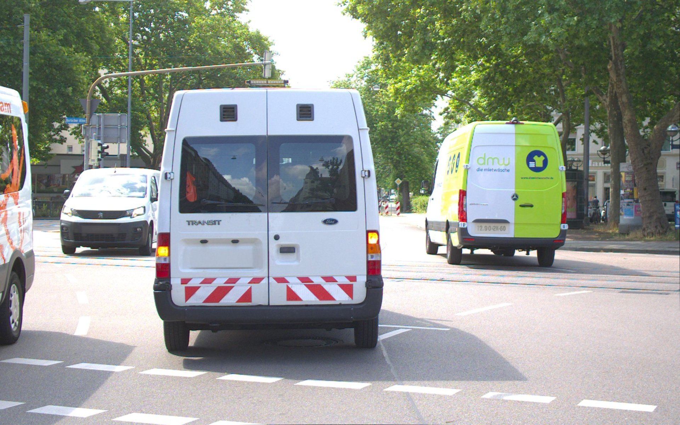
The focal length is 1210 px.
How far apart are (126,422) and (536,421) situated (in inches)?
104

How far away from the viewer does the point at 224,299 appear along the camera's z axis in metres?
10.0

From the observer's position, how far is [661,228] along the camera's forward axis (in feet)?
140

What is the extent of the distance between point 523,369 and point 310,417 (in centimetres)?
259

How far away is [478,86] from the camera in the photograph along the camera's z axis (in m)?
66.6

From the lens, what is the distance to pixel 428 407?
8306 millimetres

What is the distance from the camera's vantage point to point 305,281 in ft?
32.8

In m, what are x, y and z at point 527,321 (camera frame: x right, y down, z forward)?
(2.10, 1.24, 13.40)

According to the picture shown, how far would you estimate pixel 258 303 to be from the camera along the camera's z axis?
1005cm

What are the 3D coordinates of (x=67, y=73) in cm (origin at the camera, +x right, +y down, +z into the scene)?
(-1281, -637, 5760)

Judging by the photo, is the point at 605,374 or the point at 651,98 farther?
the point at 651,98

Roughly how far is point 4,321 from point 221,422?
432 centimetres

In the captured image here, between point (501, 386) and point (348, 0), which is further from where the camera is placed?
point (348, 0)

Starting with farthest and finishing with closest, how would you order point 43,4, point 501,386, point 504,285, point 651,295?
point 43,4, point 504,285, point 651,295, point 501,386

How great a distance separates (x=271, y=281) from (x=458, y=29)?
35376 millimetres

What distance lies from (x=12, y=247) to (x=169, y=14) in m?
69.0

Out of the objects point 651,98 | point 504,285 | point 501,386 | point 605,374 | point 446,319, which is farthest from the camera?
point 651,98

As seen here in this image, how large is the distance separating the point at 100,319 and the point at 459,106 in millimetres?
56498

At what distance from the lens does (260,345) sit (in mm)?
10443

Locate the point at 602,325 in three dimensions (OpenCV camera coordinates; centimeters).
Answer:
(285, 125, 1304)

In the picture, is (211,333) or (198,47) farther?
(198,47)

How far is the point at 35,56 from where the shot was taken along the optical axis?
56.0 m

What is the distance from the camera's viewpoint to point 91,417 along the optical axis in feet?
26.2
